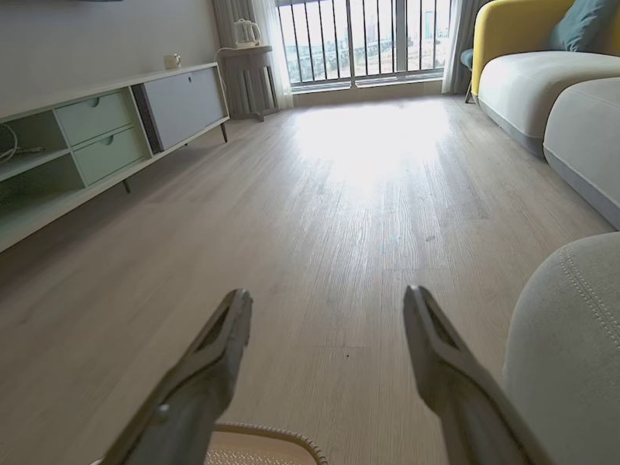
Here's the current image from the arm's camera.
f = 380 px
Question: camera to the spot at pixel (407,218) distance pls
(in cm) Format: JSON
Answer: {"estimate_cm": 131}

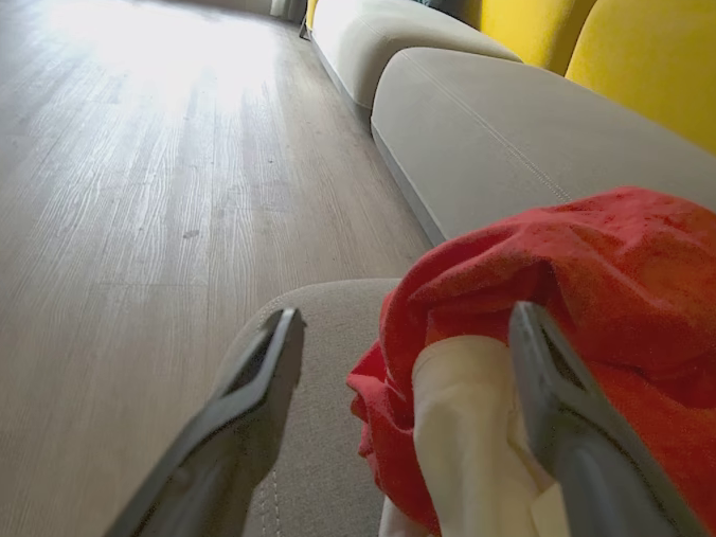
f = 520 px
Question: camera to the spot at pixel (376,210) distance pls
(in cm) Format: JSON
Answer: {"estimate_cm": 128}

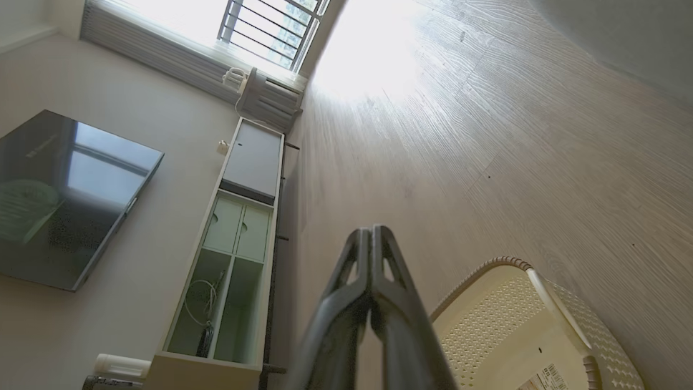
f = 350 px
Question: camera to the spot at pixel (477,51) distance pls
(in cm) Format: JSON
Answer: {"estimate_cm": 94}

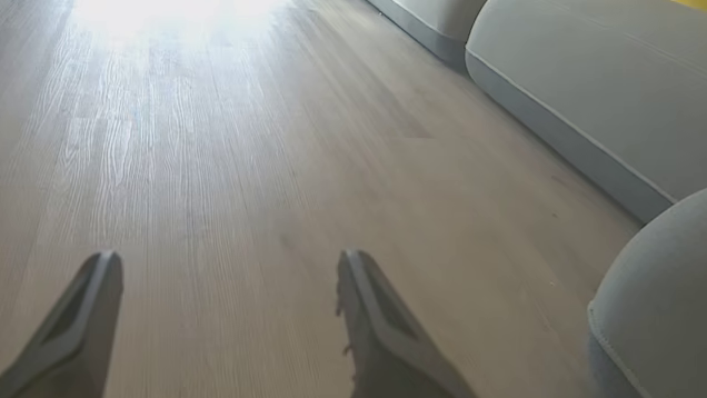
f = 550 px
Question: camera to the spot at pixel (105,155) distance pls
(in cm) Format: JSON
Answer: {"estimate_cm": 104}

